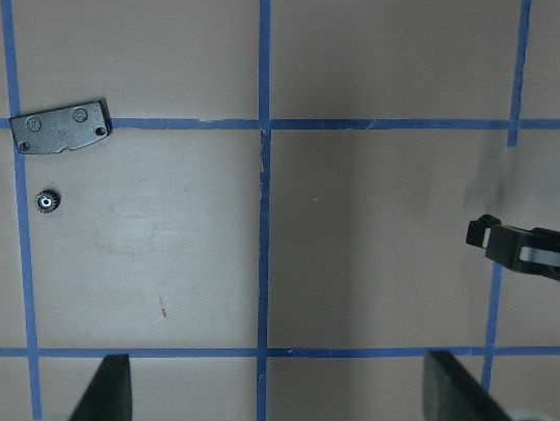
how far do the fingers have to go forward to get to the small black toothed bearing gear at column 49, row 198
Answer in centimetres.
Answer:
Around 31.0 centimeters forward.
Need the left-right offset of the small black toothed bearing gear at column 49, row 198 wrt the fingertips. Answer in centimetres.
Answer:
19.8 centimeters left, more or less.
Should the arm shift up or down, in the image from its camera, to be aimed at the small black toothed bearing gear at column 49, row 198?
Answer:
Up.
